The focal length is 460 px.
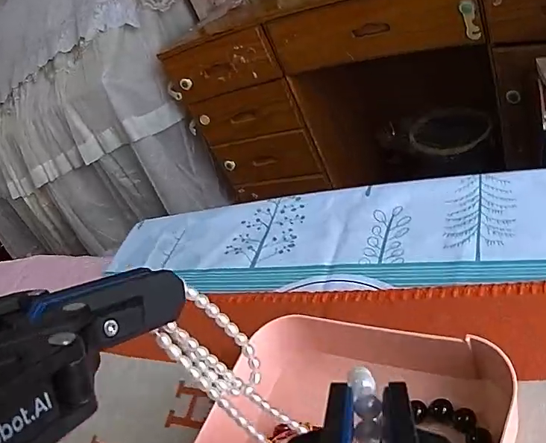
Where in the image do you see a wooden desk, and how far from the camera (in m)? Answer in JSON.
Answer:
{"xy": [402, 25], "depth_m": 0.889}

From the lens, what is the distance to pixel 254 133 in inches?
50.02

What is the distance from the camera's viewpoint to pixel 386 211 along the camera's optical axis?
1.332 ft

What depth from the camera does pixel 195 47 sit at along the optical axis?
112.3 centimetres

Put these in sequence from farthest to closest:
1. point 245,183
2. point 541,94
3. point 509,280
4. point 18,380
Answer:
point 245,183
point 541,94
point 509,280
point 18,380

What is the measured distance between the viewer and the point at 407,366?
0.27 meters

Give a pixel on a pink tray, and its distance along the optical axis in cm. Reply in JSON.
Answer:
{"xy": [439, 353], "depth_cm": 24.3}

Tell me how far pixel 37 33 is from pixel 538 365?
1.69 metres

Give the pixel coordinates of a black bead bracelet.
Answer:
(464, 418)

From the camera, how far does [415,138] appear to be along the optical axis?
1.24 metres

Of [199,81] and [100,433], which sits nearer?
[100,433]

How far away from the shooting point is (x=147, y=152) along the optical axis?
132.9 cm

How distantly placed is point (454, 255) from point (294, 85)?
34.88 inches

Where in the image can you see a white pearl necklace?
[214,370]

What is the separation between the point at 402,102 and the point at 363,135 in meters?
0.16

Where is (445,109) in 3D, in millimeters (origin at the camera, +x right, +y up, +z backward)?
(511, 356, -1294)

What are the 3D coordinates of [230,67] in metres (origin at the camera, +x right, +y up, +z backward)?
(-0.122, 0.398, -1.134)

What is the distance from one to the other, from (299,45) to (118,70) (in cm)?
55.6

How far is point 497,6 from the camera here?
766 mm

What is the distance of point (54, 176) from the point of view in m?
1.53

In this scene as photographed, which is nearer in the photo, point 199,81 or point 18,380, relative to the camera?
point 18,380
